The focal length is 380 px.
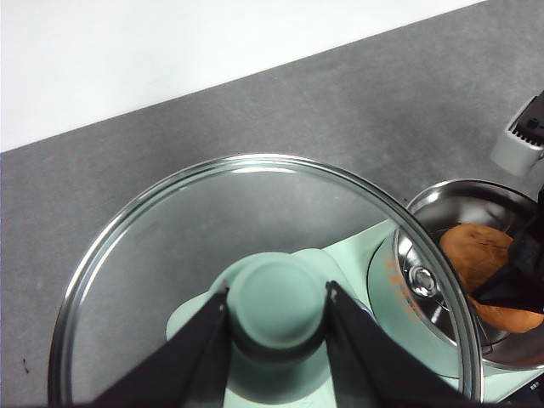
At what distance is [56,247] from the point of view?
441 mm

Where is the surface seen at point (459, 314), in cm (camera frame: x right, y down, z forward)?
(7.3, 4.5, 15.6)

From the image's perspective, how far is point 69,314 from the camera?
0.464 ft

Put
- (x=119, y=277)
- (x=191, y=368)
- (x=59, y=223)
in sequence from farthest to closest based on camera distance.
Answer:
1. (x=59, y=223)
2. (x=119, y=277)
3. (x=191, y=368)

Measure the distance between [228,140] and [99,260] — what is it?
0.39m

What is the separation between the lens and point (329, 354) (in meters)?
0.11

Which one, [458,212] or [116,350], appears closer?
[458,212]

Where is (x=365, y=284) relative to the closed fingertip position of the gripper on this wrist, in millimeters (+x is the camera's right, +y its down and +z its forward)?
(85, 49, 256)

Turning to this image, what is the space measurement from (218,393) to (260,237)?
1.217 ft

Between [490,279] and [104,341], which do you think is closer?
[490,279]

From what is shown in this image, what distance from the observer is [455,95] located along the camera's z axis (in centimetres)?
59.3

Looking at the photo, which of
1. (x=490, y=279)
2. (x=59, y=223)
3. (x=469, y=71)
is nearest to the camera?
(x=490, y=279)

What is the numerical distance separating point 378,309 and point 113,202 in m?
0.33

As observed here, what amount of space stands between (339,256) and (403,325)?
0.11 m

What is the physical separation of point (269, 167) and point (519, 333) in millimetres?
282

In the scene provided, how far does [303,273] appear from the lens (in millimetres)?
113

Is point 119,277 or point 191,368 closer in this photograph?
point 191,368

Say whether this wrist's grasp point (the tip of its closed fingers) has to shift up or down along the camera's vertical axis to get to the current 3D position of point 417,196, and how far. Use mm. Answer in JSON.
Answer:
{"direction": "up", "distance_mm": 36}

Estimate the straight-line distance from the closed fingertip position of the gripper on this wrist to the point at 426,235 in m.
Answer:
0.08

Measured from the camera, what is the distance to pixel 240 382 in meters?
0.11

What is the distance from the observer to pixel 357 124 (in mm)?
554

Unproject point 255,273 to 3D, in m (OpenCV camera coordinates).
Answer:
(-0.007, 0.020, 0.111)

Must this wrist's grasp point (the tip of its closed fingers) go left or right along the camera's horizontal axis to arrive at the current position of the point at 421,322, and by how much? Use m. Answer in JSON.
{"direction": "right", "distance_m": 0.104}

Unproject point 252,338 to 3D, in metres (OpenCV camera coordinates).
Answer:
(-0.007, 0.035, 0.101)

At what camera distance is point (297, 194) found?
1.697 ft

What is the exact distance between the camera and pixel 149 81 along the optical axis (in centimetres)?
51.6

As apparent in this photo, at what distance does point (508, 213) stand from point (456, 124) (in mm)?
254
